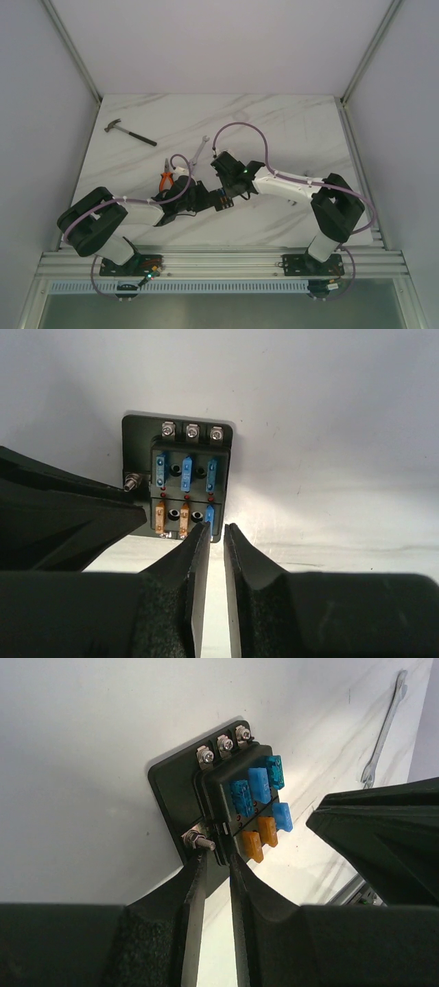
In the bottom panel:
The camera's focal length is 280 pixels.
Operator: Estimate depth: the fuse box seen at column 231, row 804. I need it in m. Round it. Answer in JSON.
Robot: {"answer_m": 0.13}
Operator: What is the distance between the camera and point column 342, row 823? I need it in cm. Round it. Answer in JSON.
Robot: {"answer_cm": 13}
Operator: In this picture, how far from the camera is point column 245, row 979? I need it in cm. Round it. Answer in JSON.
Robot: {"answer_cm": 7}
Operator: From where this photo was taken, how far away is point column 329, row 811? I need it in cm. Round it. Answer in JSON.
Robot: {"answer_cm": 14}
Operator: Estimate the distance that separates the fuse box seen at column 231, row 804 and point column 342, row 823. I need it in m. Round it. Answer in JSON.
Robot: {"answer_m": 0.05}
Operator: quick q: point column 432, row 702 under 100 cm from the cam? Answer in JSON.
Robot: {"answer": true}
